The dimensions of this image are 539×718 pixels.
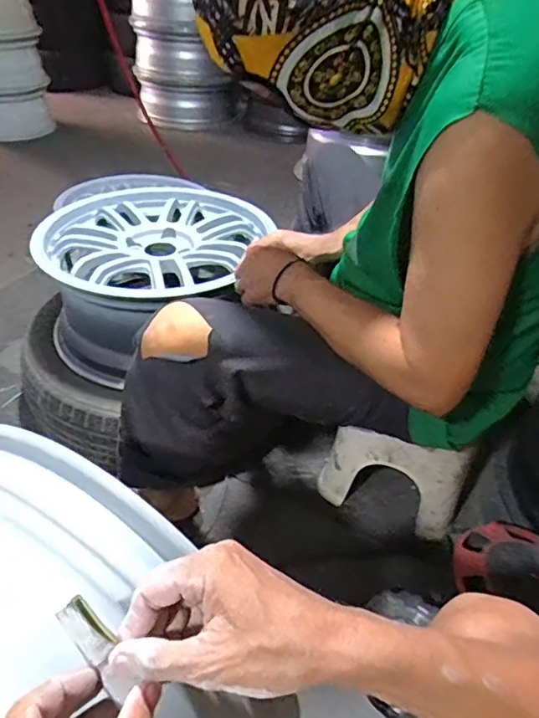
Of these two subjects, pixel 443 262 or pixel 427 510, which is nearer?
pixel 443 262

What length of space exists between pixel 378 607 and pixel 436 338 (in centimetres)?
45.8

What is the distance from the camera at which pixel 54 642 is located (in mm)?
377

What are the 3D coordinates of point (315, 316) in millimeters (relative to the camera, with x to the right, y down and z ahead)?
(55, -51, 656)

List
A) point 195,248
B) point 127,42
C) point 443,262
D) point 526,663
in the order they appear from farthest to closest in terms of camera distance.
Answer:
point 127,42, point 195,248, point 443,262, point 526,663

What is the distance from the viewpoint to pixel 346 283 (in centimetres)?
75.9

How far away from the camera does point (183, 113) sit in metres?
2.347

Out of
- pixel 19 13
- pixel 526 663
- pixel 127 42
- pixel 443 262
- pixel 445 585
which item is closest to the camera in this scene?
pixel 526 663

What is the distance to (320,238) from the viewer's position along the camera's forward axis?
2.648 ft

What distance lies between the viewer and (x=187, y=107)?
2312 mm

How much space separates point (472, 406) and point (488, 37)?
16.43 inches

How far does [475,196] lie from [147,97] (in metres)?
2.286

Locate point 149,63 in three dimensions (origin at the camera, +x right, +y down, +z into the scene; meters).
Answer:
(-0.504, -1.241, 2.289)

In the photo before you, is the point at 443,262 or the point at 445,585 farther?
the point at 445,585

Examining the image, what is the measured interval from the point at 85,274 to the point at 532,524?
843 millimetres

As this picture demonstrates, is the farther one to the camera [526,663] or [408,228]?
[408,228]

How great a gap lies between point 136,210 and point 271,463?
54.2cm

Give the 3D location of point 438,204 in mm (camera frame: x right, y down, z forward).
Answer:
(151, -137, 485)

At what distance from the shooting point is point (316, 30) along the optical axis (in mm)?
520

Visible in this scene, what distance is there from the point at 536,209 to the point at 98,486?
454mm

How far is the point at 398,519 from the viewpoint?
3.064 ft

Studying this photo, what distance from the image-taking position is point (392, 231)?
570mm

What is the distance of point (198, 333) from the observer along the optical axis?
0.574m
